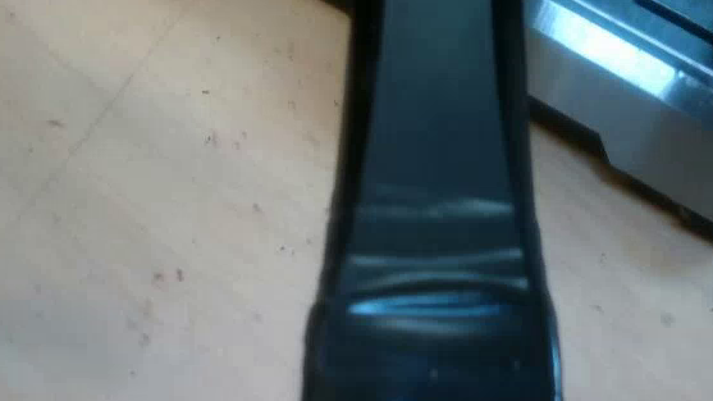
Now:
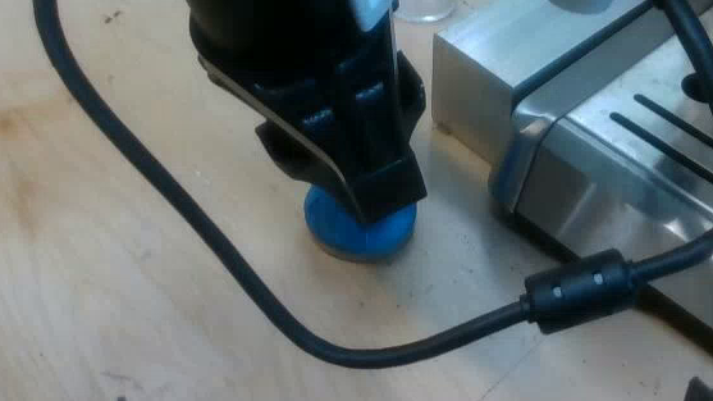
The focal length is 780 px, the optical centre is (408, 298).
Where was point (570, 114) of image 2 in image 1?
out of view
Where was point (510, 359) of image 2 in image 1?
[144, 47]
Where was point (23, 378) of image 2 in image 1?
out of view
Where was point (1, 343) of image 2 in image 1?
out of view
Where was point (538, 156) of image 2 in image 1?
out of view
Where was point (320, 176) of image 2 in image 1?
out of view
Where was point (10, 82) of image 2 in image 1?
out of view
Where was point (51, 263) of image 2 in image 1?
out of view
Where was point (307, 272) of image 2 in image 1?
out of view
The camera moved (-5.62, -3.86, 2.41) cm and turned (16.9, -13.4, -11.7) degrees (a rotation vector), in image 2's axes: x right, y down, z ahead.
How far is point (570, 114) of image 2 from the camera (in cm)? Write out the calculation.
Match in image 1: out of view, so can't triangulate
Depth by eye ≈ 31.8 cm
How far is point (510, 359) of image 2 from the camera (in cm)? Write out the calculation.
Match in image 1: (144, 47)
Lens distortion: small
Corrected for the turn = (144, 47) rotated by (-16.9, 13.4, 11.7) degrees = (372, 264)
Disparity in x = 372 − 510 = -138 px
Pixels from centre = 372 − 408 = -36 px
Depth = (focal length × move right − pixels from centre × move ahead) ÷ disparity = (780 × (-5.62) − (-36) × 2.41) ÷ (-138) = (-4383.6 − (-86.76)) ÷ (-138) = -4296.84 ÷ (-138) = 31.1 cm
